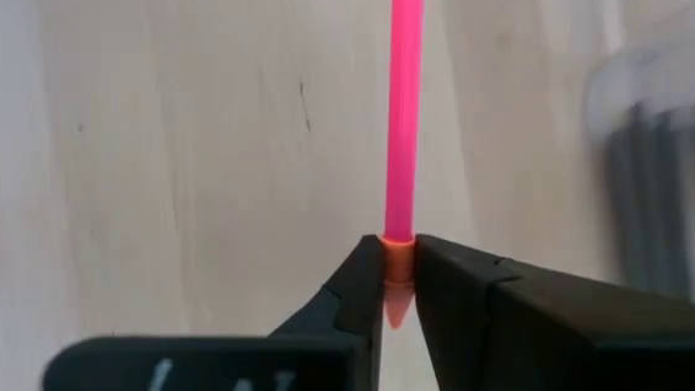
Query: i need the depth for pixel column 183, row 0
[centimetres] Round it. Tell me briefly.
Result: Approximately 19 cm.
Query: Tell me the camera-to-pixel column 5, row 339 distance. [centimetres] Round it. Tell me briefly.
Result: Close to 18 cm.
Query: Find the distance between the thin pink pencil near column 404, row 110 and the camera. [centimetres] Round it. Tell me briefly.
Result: Somewhere near 9 cm.
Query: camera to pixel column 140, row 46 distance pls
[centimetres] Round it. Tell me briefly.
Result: Estimated at 18 cm.
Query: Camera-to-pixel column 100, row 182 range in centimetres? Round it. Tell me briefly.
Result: Estimated at 18 cm.
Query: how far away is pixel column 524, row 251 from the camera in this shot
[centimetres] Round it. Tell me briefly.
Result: Its depth is about 19 cm.
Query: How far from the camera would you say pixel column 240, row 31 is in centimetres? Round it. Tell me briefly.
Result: 19 cm.
